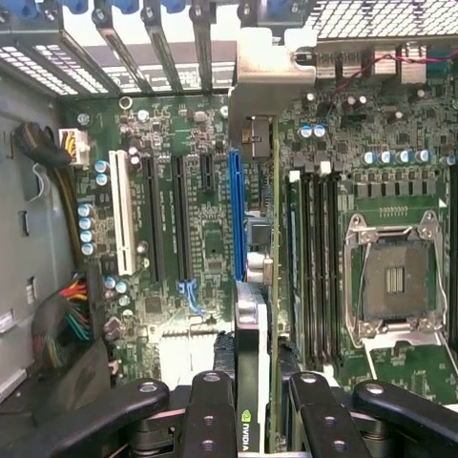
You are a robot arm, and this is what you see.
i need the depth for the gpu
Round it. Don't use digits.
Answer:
thirteen centimetres
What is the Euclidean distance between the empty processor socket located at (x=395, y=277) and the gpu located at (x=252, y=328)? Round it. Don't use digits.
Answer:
nineteen centimetres
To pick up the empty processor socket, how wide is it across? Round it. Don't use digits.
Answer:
five centimetres
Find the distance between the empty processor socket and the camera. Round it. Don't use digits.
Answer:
twenty-eight centimetres
